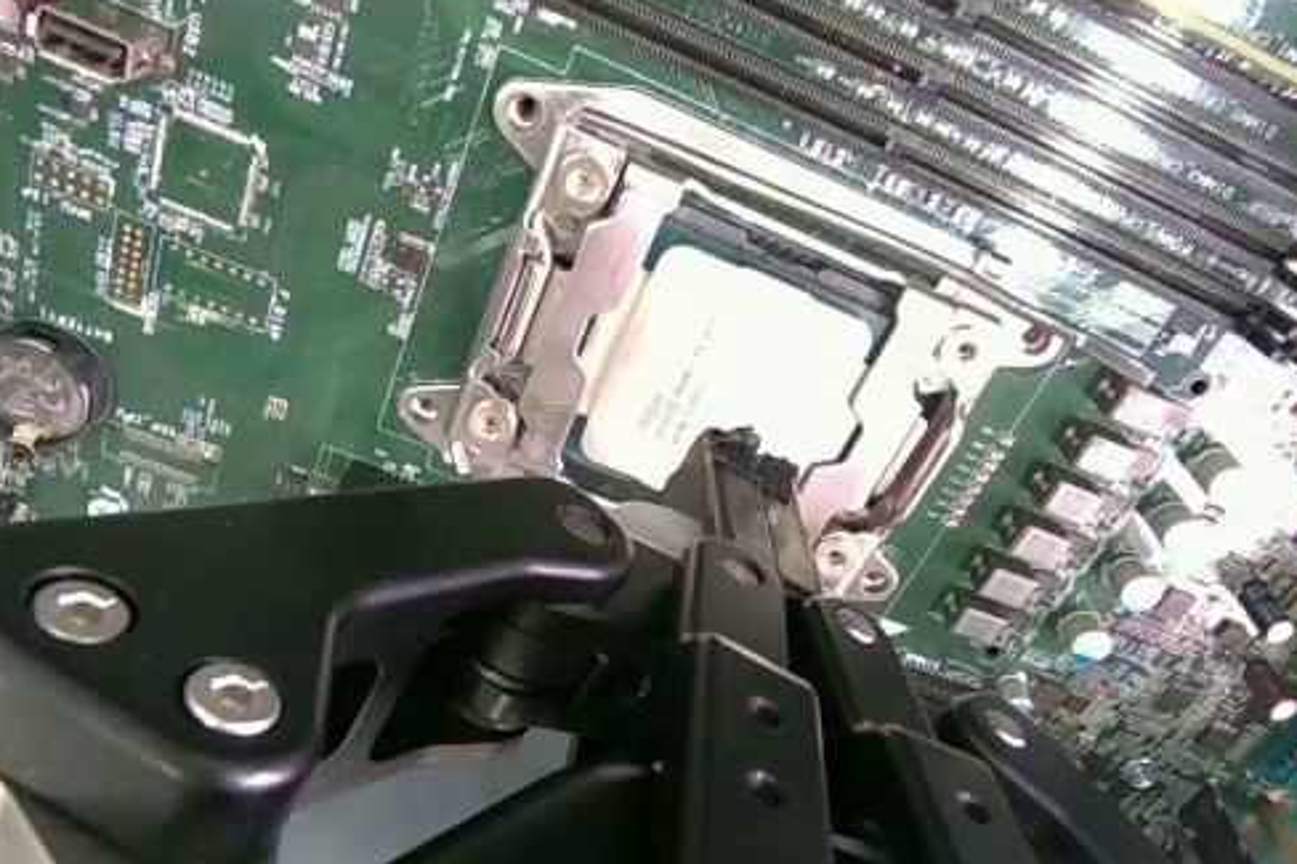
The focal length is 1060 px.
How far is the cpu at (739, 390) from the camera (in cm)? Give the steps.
Actual size ~ 4.5 cm
Opposite edges: (608, 340), (849, 433)
Apparent size = sqrt((849 - 608)**2 + (433 - 340)**2) = 258 px
Depth = focal length * actual size / apparent size = 1060 * 4.5 / 258 = 18.5 cm
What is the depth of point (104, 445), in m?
0.20
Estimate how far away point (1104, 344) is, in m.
0.18
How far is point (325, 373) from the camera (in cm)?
19.1
